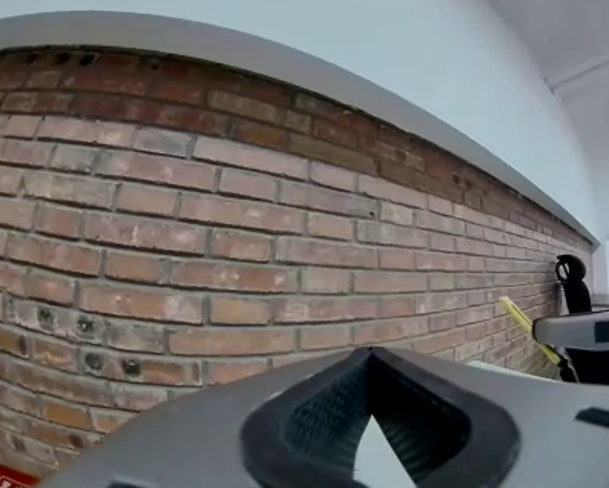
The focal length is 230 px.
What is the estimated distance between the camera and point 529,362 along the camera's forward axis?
727 mm

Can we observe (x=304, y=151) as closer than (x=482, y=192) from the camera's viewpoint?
Yes

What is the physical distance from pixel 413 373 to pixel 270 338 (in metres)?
0.398

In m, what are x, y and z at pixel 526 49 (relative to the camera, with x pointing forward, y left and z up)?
(1.001, -1.810, 1.717)

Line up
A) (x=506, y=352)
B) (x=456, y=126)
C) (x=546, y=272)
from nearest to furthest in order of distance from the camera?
(x=456, y=126) < (x=506, y=352) < (x=546, y=272)

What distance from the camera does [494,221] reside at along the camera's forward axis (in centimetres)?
69.9

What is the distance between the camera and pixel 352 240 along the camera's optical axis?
0.508 metres

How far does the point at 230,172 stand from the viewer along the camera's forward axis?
1.456 ft

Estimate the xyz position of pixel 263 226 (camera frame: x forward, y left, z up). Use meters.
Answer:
(0.454, 0.080, 0.033)

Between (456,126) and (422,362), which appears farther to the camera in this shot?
(456,126)

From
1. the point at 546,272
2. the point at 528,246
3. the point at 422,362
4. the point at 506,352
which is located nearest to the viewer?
the point at 422,362

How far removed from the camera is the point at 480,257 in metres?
0.649

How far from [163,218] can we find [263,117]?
11.13 inches

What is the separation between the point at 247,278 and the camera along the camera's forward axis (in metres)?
0.438

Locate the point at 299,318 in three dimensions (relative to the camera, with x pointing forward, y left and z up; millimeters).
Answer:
(457, 12, -147)

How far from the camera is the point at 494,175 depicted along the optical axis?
0.659 meters

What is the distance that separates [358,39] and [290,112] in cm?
22.6

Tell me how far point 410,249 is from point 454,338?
1.075 feet

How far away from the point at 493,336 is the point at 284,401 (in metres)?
0.934

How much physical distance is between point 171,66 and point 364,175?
508 millimetres

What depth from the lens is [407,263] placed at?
54.8 cm

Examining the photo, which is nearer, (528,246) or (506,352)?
(506,352)

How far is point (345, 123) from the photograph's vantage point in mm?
529
